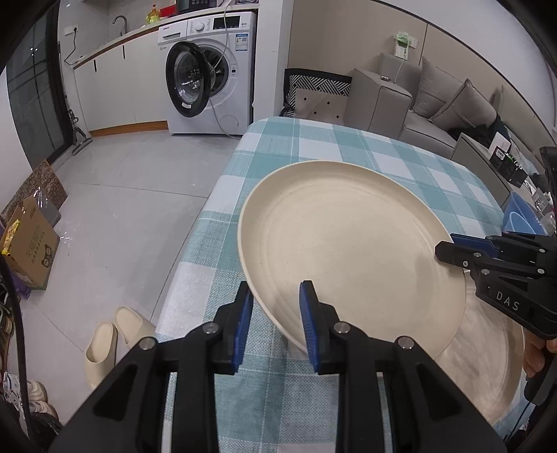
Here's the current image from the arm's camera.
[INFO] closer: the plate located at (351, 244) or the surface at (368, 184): plate located at (351, 244)
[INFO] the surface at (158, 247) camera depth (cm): 74
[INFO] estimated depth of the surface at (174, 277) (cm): 19
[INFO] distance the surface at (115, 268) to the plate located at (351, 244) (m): 0.86
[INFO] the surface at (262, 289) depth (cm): 13
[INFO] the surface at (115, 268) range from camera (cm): 65
